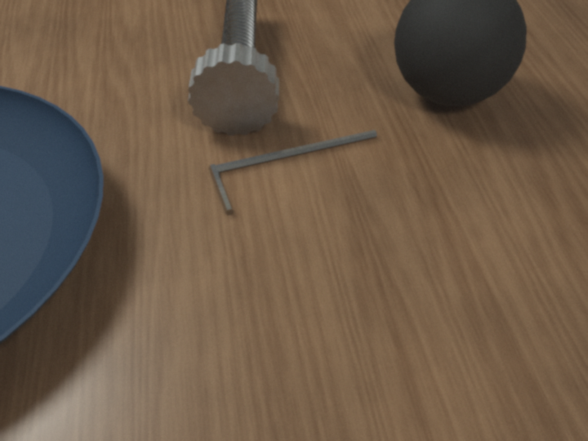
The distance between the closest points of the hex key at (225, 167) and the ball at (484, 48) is 2.6 cm.
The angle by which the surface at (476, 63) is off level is 77°.
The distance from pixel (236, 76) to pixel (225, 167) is 3.7 cm.
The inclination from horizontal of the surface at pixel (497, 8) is 37°.
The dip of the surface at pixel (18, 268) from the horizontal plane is 0°.
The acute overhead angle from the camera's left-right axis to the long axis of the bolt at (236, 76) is 89°.
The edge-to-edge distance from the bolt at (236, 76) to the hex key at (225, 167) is 1.5 cm.
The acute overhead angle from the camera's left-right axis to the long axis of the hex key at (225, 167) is 19°.
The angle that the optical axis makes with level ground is 47°.
